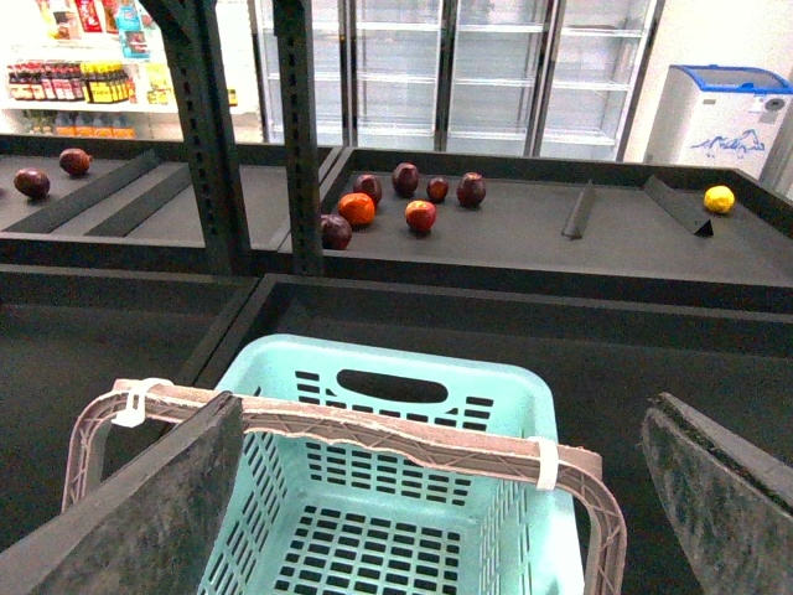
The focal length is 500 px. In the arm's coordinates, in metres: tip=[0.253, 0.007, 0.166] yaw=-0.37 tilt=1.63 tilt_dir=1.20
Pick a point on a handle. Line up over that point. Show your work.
Handle: pixel (373, 434)
Spot straight below the gripper: below the image
Gap right in the image ≈ -0.017 m
Gap up in the image ≈ 0.120 m
Image right, in the arm's axes = (cos(yaw), sin(yaw)) = (cos(-0.37), sin(-0.37)) = (0.932, -0.362)
Image up, in the arm's axes = (-sin(yaw), cos(yaw)) = (0.362, 0.932)
Move = gap right × image right + gap up × image up = -0.017 × (0.932, -0.362) + 0.120 × (0.362, 0.932) = (0.028, 0.118) m
Goal = tip + move = (0.253, 0.007) + (0.028, 0.118) = (0.281, 0.125) m
Length of the move = √(0.028² + 0.118²) = 0.121 m
Already lined up (within 0.02 m)? 0.121 ≥ 0.02, so no
